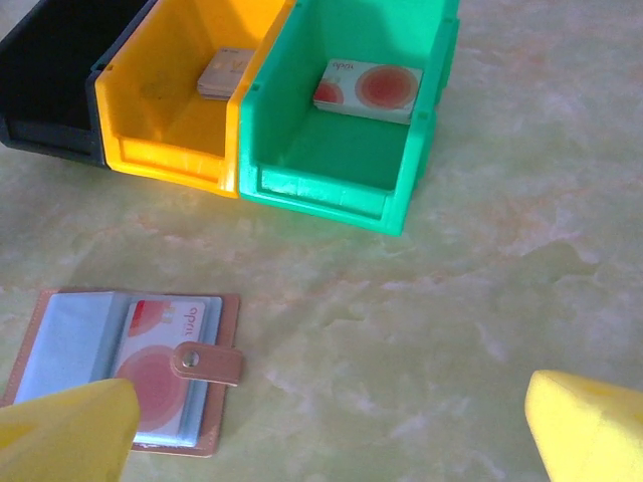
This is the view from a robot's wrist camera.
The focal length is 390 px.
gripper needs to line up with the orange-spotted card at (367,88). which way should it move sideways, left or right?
right
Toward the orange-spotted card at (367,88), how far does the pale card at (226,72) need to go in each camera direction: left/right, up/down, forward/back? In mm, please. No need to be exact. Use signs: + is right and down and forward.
130, 29, -33
